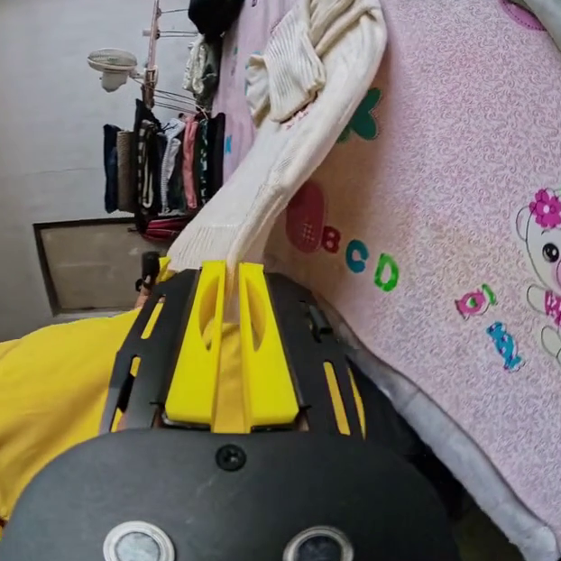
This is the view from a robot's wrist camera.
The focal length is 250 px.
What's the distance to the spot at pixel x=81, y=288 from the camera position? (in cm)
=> 180.2 centimeters
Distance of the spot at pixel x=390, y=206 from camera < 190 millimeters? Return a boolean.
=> false
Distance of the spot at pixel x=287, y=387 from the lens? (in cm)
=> 6.9 centimeters
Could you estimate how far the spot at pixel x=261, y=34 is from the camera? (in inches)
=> 19.6 inches
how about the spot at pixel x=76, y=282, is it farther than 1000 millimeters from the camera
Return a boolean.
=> true
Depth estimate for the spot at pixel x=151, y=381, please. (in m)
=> 0.061 meters
